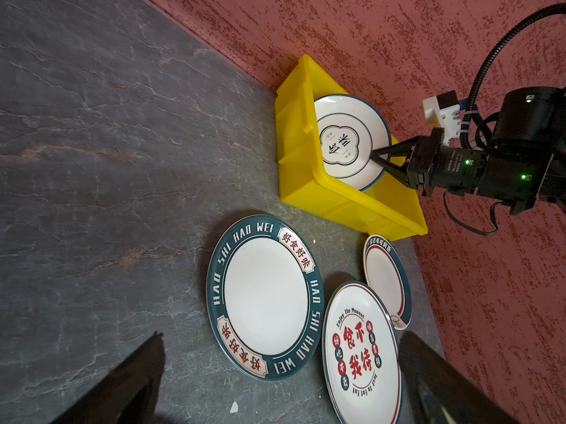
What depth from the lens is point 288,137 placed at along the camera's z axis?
39.7 centimetres

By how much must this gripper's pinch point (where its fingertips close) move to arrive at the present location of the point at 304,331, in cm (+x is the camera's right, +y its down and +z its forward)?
(2.9, 9.9, 22.0)

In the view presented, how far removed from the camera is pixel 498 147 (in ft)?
1.01

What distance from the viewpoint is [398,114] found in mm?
593

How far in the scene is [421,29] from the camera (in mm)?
423

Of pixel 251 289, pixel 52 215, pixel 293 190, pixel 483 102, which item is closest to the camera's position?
pixel 52 215

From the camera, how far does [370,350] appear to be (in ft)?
1.30

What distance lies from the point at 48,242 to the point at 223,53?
405 millimetres

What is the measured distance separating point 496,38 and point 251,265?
59.0cm

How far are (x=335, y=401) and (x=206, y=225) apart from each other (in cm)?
25.6

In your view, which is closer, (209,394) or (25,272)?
(25,272)

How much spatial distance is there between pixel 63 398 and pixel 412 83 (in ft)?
2.23

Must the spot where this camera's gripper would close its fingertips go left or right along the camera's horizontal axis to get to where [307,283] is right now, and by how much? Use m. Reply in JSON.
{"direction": "right", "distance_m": 0.036}

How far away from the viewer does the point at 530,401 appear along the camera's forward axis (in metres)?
0.53

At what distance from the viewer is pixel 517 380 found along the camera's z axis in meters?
0.55

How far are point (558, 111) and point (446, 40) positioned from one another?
259 millimetres

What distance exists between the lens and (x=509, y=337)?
22.72 inches

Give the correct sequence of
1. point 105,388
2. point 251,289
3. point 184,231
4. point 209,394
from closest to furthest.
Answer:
point 105,388, point 209,394, point 184,231, point 251,289

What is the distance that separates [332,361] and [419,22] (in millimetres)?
538

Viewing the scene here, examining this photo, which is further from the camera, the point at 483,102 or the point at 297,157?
the point at 483,102

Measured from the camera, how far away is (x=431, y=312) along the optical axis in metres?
0.64

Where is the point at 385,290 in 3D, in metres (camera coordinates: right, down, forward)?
(0.216, 0.154, 0.504)

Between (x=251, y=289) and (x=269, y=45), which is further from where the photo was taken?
(x=269, y=45)

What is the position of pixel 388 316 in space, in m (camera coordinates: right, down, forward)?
(0.190, 0.176, 0.432)

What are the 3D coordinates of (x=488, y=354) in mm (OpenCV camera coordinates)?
(513, 333, 598)

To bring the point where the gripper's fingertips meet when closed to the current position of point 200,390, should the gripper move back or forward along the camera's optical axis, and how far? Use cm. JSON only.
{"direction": "forward", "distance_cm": 12.6}

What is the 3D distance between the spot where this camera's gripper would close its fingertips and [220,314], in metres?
0.17
